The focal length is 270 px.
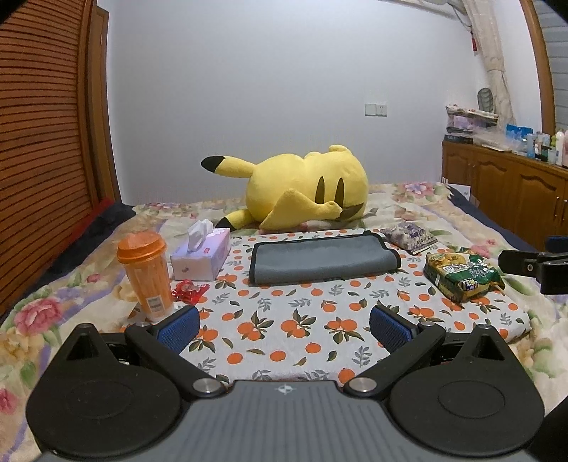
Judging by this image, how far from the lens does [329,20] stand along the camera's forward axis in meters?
1.340

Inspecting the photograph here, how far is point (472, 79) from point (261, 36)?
173.2 cm

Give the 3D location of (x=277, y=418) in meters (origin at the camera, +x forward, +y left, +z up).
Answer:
(0.049, 0.002, -0.037)

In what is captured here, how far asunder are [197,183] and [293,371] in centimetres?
171.8

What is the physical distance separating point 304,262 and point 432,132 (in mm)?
1826

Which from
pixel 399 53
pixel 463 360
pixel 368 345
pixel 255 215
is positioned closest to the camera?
pixel 463 360

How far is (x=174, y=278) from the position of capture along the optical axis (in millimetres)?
511

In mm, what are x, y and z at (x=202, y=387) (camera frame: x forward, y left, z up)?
(58, 21, -36)

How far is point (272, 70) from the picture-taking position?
149.1 cm

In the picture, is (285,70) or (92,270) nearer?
(92,270)

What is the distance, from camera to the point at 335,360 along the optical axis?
30.5cm

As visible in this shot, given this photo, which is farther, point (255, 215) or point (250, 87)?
point (250, 87)

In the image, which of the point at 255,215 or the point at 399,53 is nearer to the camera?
the point at 255,215

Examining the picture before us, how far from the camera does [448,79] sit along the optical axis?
4.898 feet

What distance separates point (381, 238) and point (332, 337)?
327mm

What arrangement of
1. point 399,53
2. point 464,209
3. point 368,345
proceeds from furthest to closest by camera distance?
point 399,53 → point 464,209 → point 368,345

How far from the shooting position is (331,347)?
329 mm

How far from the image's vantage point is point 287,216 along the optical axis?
71.4 centimetres

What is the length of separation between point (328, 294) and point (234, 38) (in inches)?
71.29

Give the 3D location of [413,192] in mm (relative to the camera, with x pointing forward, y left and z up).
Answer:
(1051, -556, 236)

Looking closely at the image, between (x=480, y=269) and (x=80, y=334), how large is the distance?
22.06 inches

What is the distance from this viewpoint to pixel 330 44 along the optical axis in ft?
4.668

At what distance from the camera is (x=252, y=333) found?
36.2cm
